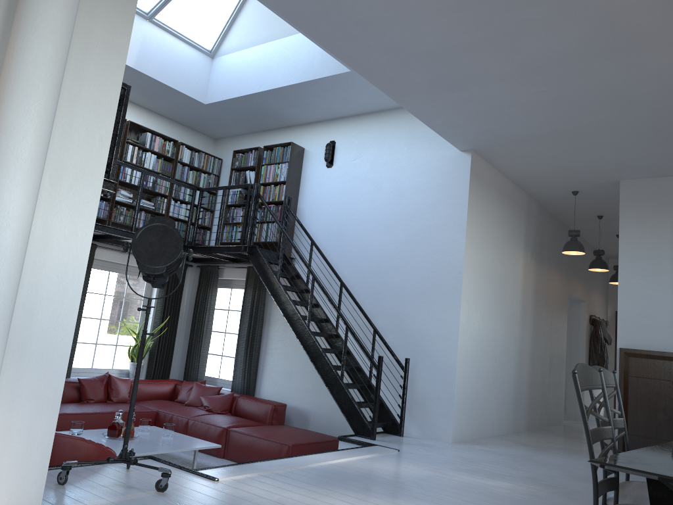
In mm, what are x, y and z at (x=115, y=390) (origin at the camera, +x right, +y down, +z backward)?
(-2832, 2071, -7458)

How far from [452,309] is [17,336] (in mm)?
4802

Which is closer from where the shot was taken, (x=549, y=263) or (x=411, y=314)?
(x=411, y=314)

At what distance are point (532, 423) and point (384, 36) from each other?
6.23 m

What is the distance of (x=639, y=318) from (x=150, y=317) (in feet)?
21.3

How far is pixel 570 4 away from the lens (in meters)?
3.91

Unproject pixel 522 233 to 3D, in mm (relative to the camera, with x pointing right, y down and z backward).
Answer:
(2615, 56, -8202)

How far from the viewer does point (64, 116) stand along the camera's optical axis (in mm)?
2893

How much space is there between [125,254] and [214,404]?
253cm

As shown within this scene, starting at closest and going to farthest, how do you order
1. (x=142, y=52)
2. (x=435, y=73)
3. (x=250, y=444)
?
(x=435, y=73) < (x=250, y=444) < (x=142, y=52)

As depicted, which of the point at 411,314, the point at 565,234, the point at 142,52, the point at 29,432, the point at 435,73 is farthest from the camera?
the point at 565,234

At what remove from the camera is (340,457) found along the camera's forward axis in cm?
472

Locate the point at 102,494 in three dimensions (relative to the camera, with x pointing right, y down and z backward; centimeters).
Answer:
(-125, 141, -311)

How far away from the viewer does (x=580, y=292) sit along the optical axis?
34.9 ft

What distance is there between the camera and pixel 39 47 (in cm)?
251

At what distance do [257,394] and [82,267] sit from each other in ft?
18.0

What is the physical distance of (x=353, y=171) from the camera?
7860 mm

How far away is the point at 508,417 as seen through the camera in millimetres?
7599

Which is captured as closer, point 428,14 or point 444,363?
point 428,14

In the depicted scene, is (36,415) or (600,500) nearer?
(36,415)

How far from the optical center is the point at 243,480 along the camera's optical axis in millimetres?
3704

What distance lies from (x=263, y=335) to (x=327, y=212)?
1948mm

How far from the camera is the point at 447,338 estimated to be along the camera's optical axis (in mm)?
6534
